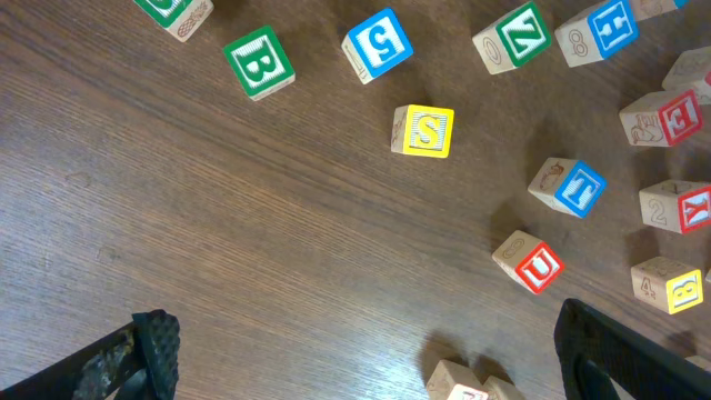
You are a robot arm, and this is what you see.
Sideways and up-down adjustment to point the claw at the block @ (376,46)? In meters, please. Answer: right by 0.012, up by 0.061
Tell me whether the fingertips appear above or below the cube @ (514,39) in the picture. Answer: below
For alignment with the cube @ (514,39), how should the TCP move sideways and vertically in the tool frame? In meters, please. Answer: right by 0.099, up by 0.064
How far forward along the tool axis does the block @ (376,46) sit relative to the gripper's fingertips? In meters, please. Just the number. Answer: 0.158
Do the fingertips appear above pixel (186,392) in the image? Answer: yes
